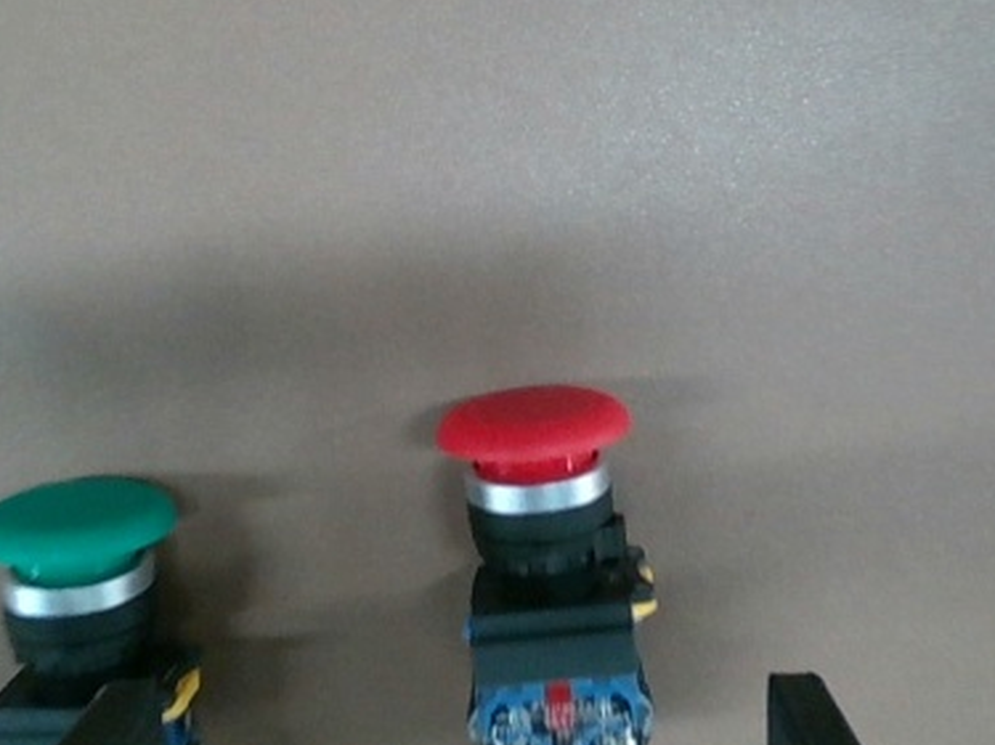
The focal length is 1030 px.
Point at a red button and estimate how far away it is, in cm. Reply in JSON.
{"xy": [537, 433], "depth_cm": 19.9}
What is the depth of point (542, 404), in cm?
21.3
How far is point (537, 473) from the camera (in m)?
0.202
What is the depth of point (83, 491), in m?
0.217
